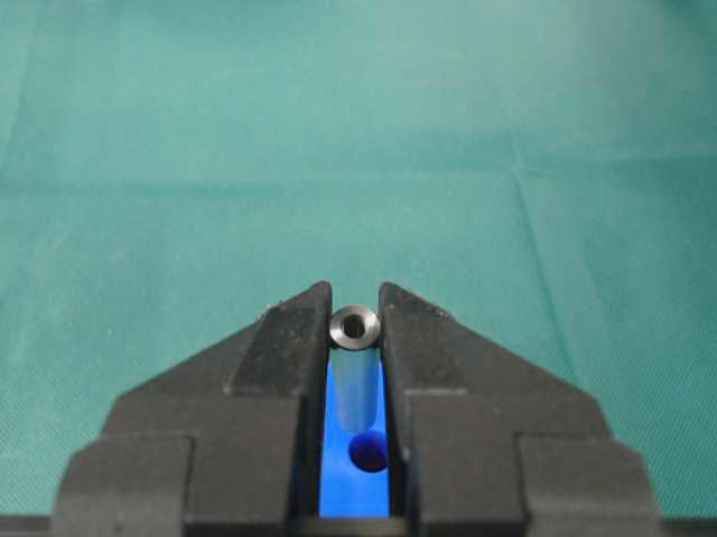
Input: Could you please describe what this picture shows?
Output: A dark gripper holds a shiny, silvery cylindrical part above a bright blue object with a round hole, with a creased green cloth spread out behind them.
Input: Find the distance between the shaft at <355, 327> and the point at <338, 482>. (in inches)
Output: 3.2
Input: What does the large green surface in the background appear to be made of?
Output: It appears to be made of woven fabric.
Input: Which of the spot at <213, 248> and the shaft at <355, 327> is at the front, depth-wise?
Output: shaft at <355, 327>
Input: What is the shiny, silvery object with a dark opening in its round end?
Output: It appears to be a cylindrical peg or shaft.
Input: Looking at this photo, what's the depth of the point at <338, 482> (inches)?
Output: 8.4
